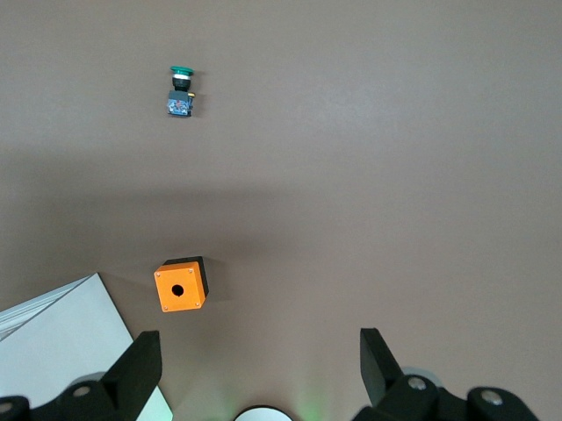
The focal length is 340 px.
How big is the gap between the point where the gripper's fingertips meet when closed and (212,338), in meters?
0.580

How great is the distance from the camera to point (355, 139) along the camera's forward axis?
60.2cm

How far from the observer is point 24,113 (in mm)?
603

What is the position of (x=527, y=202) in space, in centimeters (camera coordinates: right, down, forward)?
(44.9, -1.8, 61.9)

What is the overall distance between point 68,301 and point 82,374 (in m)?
0.120

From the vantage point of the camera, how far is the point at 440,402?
0.325ft

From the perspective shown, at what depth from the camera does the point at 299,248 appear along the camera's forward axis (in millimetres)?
647

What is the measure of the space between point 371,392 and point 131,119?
61.0 centimetres

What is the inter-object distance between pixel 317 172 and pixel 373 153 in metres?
0.105

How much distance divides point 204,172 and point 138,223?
163 millimetres

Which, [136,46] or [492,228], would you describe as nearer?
[136,46]

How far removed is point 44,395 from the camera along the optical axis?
456 millimetres

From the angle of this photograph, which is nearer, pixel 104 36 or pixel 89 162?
pixel 104 36

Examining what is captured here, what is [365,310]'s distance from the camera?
67.1 cm

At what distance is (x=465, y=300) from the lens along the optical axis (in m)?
0.662

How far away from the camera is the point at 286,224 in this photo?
637 millimetres

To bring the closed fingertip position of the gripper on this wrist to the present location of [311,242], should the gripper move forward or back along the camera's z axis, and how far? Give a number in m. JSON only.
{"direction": "forward", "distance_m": 0.480}

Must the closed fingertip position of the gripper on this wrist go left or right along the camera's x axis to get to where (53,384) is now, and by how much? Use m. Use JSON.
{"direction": "left", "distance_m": 0.314}

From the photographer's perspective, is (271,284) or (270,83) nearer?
(270,83)

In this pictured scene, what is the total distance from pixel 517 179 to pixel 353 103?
0.330 meters

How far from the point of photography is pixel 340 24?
56.4 cm

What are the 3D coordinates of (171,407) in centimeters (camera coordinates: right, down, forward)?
(-24.1, 42.3, 72.8)

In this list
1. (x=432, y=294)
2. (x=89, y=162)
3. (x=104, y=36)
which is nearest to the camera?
(x=104, y=36)

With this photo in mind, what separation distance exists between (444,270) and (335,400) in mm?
356

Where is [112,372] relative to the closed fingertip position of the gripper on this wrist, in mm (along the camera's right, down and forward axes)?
(-48, -4, -48)

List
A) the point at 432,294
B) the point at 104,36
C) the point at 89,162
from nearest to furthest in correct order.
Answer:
the point at 104,36 → the point at 89,162 → the point at 432,294

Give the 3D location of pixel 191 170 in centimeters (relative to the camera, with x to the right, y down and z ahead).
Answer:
(-16.6, -7.6, 62.0)
